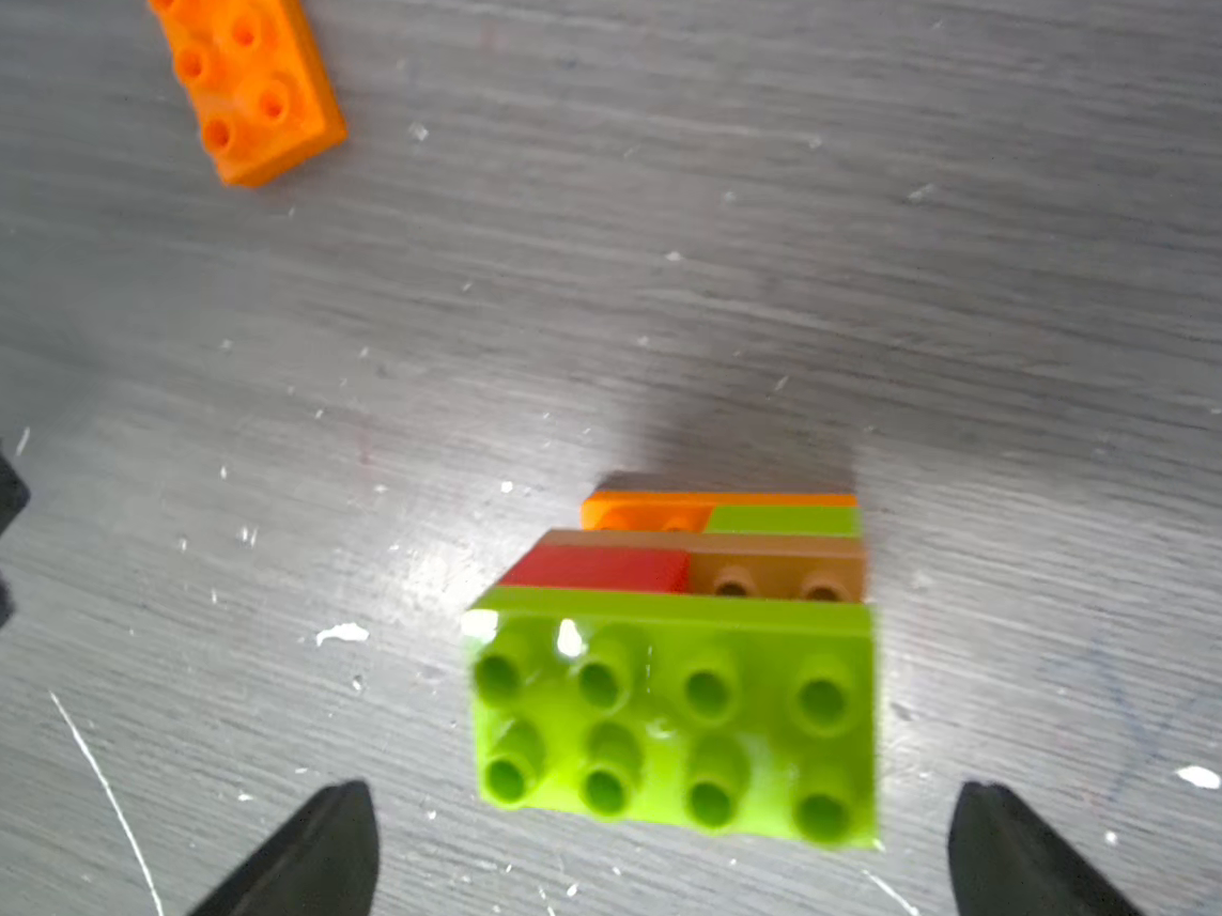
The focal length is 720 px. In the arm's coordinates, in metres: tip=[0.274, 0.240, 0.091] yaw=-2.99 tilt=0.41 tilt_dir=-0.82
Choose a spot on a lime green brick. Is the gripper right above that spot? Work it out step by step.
Lime green brick: pixel (653, 709)
Going straight down, the gripper lands at: (690, 816)
Error right in the picture: about -0.005 m
Error up in the picture: about 0.013 m
Picture right, in the arm's axes = (cos(yaw), sin(yaw)) = (cos(-2.99), sin(-2.99)) = (-0.989, -0.151)
Picture up, in the arm's axes = (-sin(yaw), cos(yaw)) = (0.151, -0.989)
Move = error right * picture right + error up * picture up = -0.005 * (-0.989, -0.151) + 0.013 * (0.151, -0.989) = (0.007, -0.012) m
New position = tip + move = (0.274, 0.240) + (0.007, -0.012) = (0.281, 0.228) m
Length of the move = sqrt(0.007^2 + (-0.012)^2) = 0.014 m
Lined up (within 0.02 m)? 0.014 < 0.02, so yes
